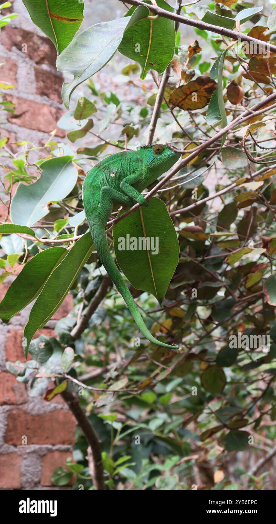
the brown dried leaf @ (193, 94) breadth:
0.052 m
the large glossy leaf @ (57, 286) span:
0.197 m
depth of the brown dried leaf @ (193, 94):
1.186 m
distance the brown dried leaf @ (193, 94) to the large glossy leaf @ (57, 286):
0.455 m
